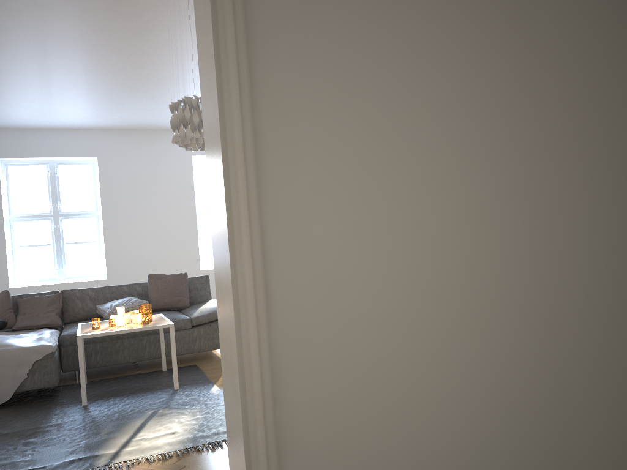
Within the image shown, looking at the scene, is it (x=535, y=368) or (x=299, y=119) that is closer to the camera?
(x=299, y=119)

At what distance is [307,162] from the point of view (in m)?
1.08

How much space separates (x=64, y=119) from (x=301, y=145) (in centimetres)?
675

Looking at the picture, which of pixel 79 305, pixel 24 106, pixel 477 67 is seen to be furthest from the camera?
pixel 24 106

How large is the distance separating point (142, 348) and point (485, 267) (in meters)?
4.12

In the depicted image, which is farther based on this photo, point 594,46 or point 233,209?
point 594,46

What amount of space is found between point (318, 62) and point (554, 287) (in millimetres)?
783

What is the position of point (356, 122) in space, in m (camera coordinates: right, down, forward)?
(0.09, -0.25, 1.12)

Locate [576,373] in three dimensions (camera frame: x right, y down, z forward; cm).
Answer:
(65, 32, 135)

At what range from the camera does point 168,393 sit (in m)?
4.02

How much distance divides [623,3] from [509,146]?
561mm

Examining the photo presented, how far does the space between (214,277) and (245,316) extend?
7.29m

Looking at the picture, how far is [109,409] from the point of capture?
3.72 meters

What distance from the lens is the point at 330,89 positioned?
1.10 m

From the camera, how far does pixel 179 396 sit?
3903 millimetres

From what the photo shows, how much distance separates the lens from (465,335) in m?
1.22

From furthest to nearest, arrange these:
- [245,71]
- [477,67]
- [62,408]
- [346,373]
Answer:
[62,408] → [477,67] → [346,373] → [245,71]

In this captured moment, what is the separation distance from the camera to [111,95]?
19.5 ft

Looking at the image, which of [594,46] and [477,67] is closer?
[477,67]

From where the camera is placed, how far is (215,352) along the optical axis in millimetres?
5416

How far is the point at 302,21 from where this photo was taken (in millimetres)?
1080

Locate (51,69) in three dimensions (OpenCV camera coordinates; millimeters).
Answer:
(-2407, -1598, 4981)

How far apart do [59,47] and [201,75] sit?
4029 mm
